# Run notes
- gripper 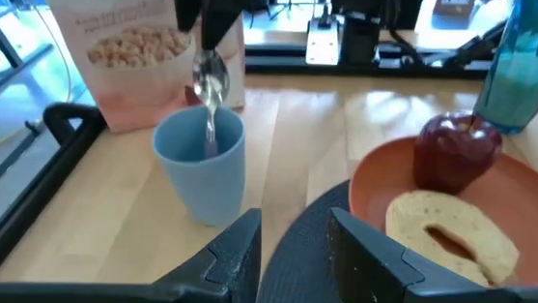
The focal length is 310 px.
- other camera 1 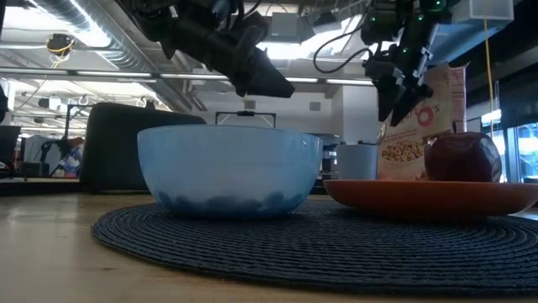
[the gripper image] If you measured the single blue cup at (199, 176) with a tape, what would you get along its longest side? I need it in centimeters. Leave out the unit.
10.9
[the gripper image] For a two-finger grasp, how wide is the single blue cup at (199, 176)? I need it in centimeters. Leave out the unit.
6.8
